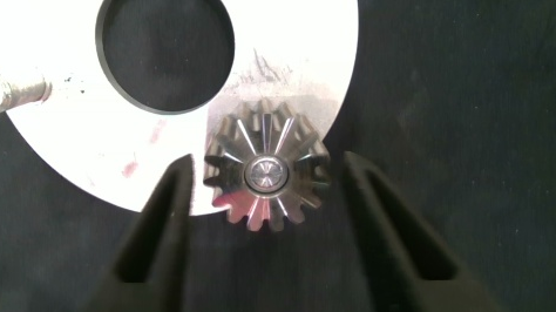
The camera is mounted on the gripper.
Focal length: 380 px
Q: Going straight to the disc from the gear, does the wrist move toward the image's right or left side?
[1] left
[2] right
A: 1
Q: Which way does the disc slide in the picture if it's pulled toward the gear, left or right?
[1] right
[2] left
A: 1
